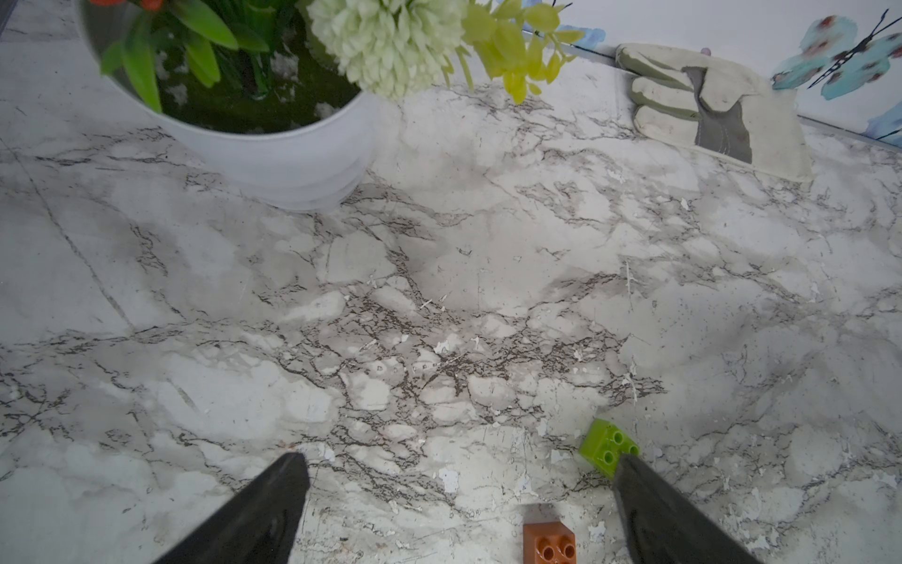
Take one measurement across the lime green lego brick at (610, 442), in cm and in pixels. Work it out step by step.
Actual size ≈ 3.3 cm
Edge pixels: (592, 464), (621, 431)
Size in pixels = √((621 - 592)² + (464 - 431)²) = 44 px
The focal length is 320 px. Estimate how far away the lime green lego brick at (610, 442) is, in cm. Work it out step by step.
Depth = focal length × actual size / size in pixels = 320 × 3.3 / 44 = 24.0 cm
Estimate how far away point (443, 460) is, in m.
0.23
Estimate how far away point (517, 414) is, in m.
0.25
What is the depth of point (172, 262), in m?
0.22
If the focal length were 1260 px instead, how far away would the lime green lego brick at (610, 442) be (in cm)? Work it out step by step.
Depth = focal length × actual size / size in pixels = 1260 × 3.3 / 44 = 94.5 cm
